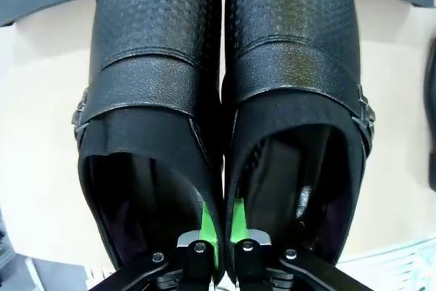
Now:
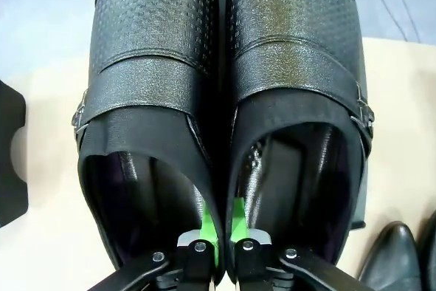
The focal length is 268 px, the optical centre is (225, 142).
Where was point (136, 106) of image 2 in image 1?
moved
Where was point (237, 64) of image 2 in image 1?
moved
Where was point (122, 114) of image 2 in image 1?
moved
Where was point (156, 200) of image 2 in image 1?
moved
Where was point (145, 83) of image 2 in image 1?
moved
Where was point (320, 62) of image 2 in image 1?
moved
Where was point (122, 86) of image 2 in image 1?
moved
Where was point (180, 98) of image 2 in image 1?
moved
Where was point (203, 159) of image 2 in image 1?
on the gripper
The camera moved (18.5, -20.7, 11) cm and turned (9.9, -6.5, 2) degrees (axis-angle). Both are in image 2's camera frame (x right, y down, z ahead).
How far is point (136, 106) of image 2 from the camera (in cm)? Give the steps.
In image 1: it moved, so can't triangulate
Depth ≈ 10.7 cm
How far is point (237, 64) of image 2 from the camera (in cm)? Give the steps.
In image 1: it moved, so can't triangulate
Depth ≈ 12.4 cm
